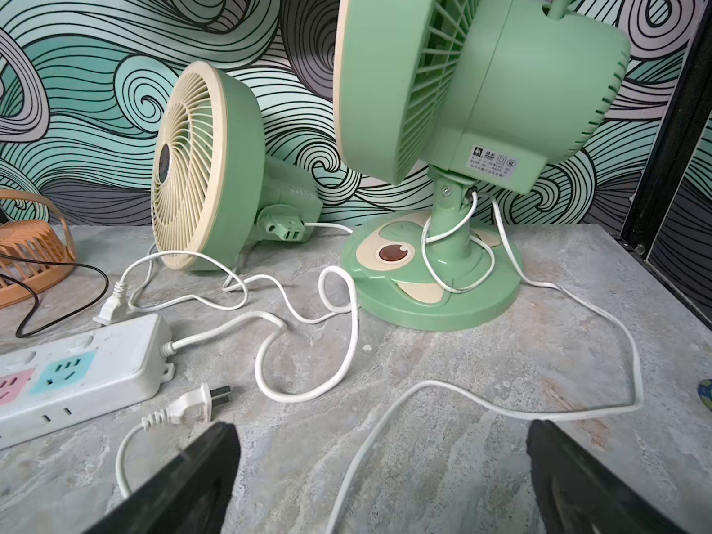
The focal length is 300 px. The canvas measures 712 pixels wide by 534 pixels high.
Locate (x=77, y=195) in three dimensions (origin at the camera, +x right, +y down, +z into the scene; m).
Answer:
(-0.543, -0.131, 0.630)

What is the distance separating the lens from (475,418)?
22.6 centimetres

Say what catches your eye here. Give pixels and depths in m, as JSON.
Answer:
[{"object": "white plug", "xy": [199, 401], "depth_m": 0.256}]

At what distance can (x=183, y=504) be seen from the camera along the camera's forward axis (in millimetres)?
79

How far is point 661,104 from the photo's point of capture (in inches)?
14.34

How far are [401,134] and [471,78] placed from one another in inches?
2.85

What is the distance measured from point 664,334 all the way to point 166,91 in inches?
27.85

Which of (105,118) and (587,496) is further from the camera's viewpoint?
(105,118)

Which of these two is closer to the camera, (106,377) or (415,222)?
(106,377)

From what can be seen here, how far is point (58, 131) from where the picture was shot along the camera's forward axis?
1.861 ft

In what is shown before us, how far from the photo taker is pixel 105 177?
0.60 m

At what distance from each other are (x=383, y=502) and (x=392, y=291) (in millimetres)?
174

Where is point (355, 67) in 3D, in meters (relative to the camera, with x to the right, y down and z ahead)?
(0.000, -0.109, 0.175)

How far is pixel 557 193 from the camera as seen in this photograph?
44.7cm

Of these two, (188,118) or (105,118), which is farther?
(105,118)

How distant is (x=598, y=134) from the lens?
39.9 cm

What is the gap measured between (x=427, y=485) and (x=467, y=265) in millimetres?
211

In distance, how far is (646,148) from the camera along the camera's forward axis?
0.39m
